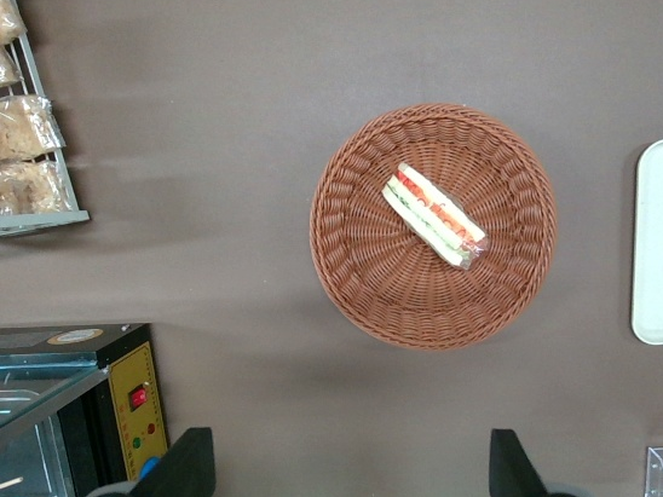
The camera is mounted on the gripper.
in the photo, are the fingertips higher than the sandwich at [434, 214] No.
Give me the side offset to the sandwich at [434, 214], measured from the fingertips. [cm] Looks like 6.3 centimetres to the right.
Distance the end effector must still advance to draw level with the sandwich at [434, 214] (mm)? 365 millimetres along the approach axis.
